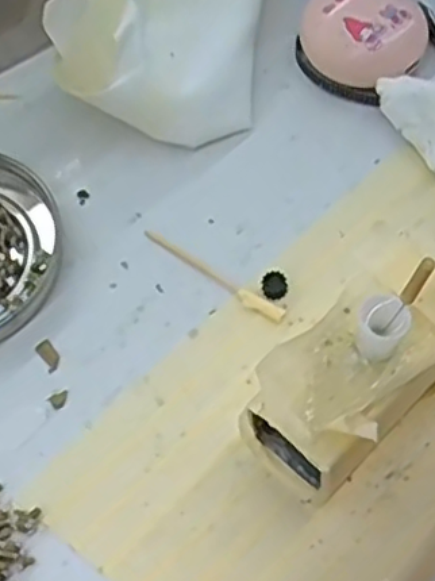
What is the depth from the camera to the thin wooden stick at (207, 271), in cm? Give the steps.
Edge pixels: (146, 234), (285, 318)
Actual size across the view ≈ 5.6 cm
Size in the image = √((285 - 146)² + (318 - 234)²) = 162 px
Focal length ≈ 770 px
Distance = focal length × actual size / size in the image = 770 × 5.6 / 162 = 26.6 cm
